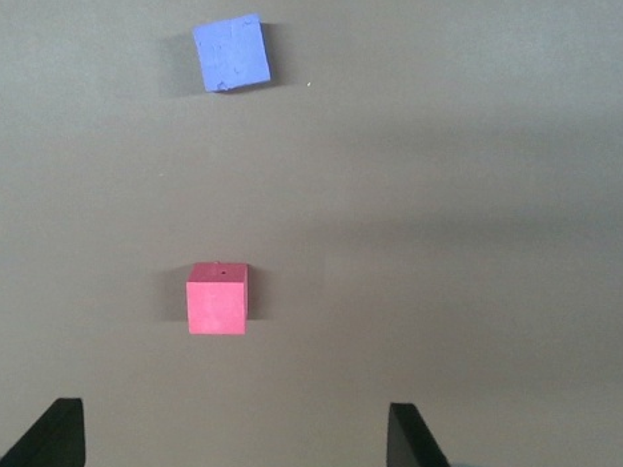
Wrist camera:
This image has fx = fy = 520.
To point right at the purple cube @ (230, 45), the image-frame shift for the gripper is up.
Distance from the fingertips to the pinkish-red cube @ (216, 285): 37 cm.
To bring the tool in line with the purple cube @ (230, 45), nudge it left.
